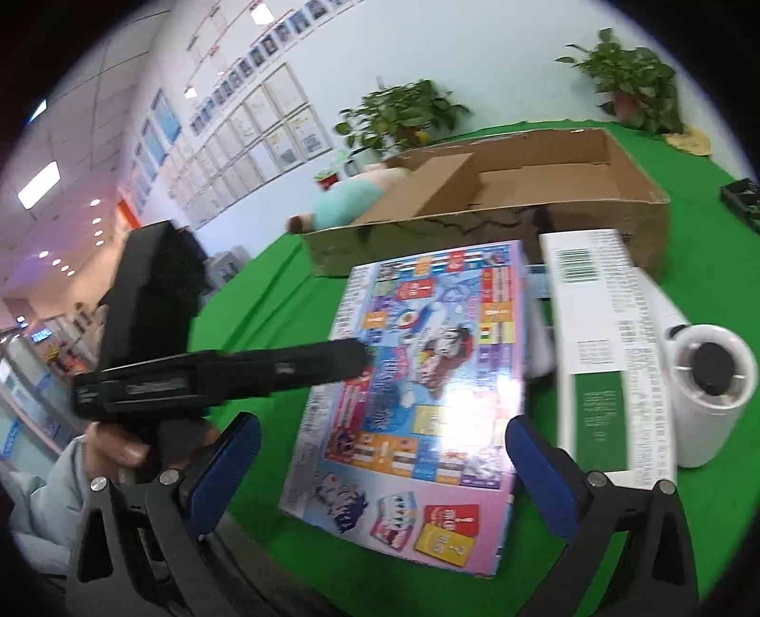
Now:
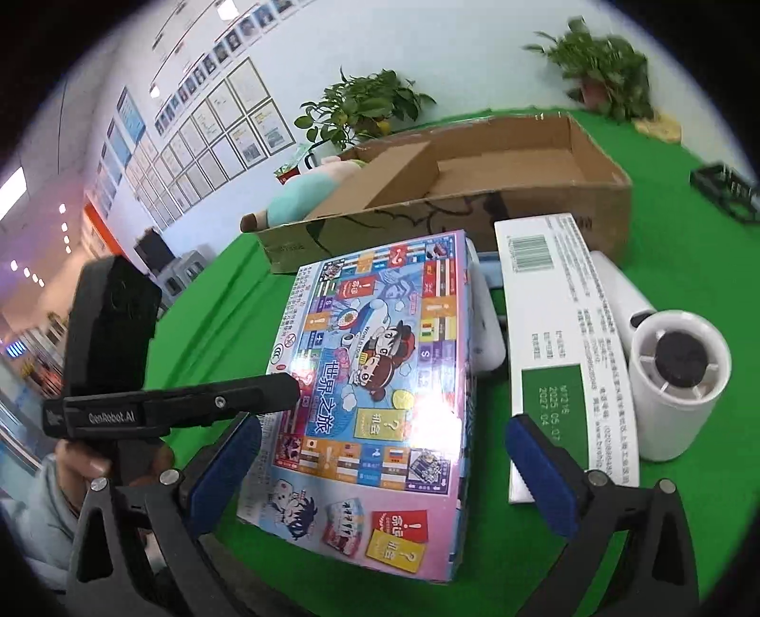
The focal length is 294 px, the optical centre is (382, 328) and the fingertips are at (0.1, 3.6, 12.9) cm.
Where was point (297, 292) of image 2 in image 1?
[352, 291]
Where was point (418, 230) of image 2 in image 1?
[468, 239]
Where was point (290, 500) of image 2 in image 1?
[340, 493]
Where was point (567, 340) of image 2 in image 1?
[610, 348]
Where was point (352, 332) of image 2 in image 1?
[411, 332]
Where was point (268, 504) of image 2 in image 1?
[314, 497]
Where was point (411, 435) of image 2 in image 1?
[468, 432]
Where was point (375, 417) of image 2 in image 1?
[434, 414]
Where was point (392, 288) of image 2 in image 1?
[450, 291]
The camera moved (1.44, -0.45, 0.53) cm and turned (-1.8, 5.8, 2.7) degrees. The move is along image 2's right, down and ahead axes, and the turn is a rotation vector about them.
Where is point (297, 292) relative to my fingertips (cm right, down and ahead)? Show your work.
Match in image 1: (352, 291)
Lens distortion: too large to triangulate
Depth by eye ≈ 19.4 cm
Right of the camera ≈ -5.8 cm
Down from the camera ≈ -2.4 cm
Offset = (right, down, depth) − fingertips = (-5.8, -2.4, 19.4) − (0.1, 3.6, 12.9) = (-5.9, -6.0, 6.5) cm
Between the fingers? no
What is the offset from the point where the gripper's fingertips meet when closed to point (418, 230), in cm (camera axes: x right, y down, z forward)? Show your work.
Match in image 1: (468, 239)
Lens distortion: too large to triangulate
Depth by eye ≈ 23.3 cm
Right of the camera ≈ 3.0 cm
Down from the camera ≈ -8.1 cm
Offset = (right, down, depth) − fingertips = (3.0, -8.1, 23.3) − (0.1, 3.6, 12.9) = (2.9, -11.7, 10.4) cm
Between the fingers? no
